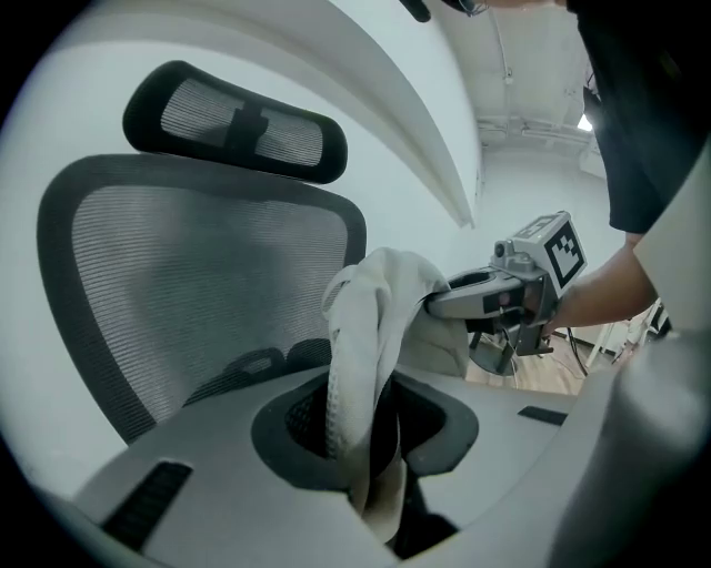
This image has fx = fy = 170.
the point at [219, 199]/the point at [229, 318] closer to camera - The point at [219, 199].
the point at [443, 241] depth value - 1.40m.
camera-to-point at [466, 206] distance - 1.49m.
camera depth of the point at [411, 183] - 0.74m.
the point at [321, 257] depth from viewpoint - 0.33m.
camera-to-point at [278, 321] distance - 0.28m.
